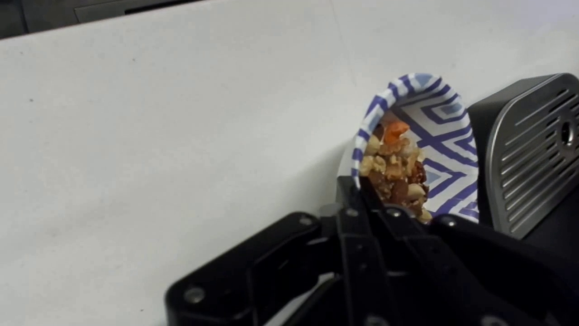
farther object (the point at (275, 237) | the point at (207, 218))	point at (207, 218)
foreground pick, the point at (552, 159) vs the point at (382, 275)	point at (382, 275)
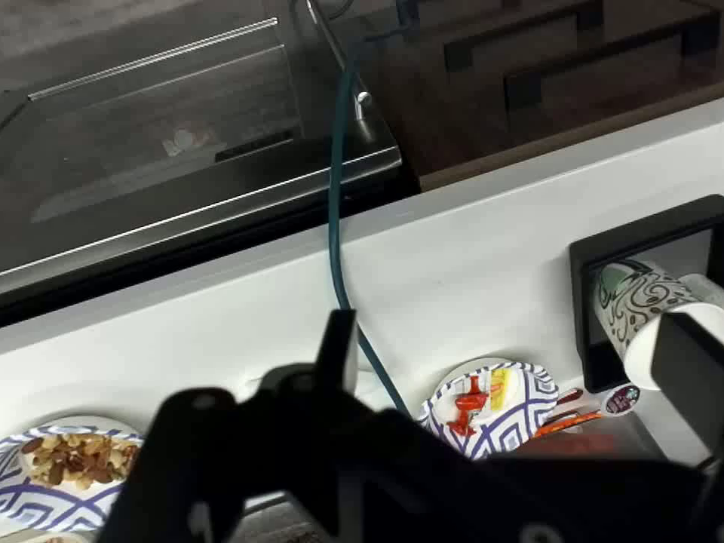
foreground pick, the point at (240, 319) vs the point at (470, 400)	point at (240, 319)
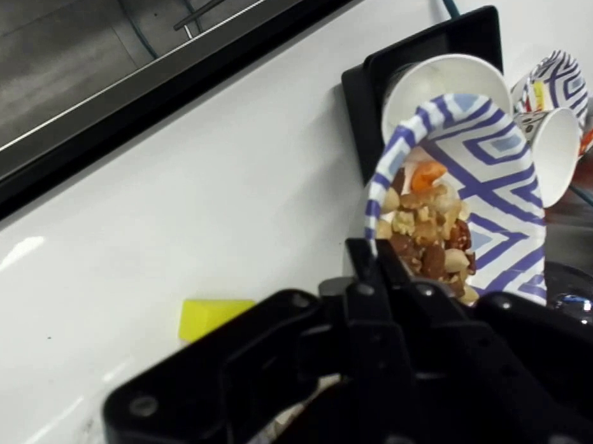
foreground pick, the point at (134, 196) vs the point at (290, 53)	point at (134, 196)
